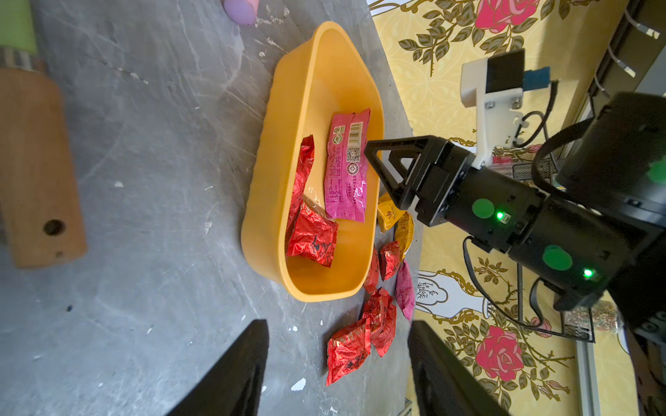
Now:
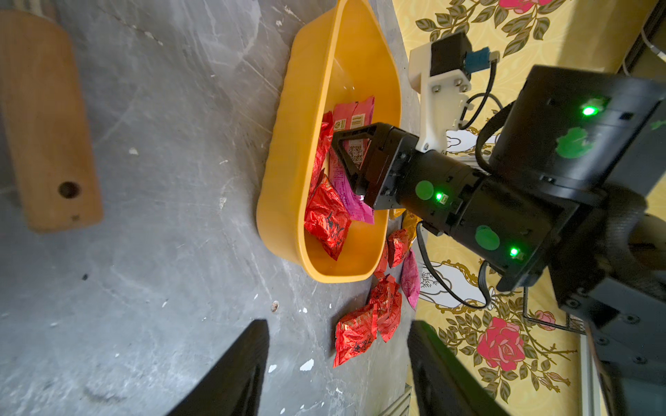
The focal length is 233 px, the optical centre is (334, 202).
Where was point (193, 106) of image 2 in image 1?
[177, 138]
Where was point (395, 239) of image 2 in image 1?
[387, 252]
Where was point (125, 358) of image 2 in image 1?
[109, 388]
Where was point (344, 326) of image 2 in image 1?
[336, 342]
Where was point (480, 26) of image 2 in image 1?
[459, 45]
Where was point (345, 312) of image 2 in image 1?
[337, 328]
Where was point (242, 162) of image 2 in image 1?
[227, 187]
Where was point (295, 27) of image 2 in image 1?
[277, 57]
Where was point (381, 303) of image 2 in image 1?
[374, 317]
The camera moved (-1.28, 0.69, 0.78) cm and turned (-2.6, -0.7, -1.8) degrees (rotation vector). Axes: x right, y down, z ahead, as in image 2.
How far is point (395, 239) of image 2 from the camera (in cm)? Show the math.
In image 1: (387, 252)
Lens distortion: small
With the camera's turn undone = (387, 252) rotated by (2.6, 0.7, 1.8) degrees = (388, 243)
Disparity in x = 388 - 395 = -7 px, too small to triangulate
Depth ~ 45.8 cm
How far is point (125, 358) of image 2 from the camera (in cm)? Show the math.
In image 1: (109, 388)
Lens distortion: small, but non-square pixels can throw off triangulation
Depth ~ 13.6 cm
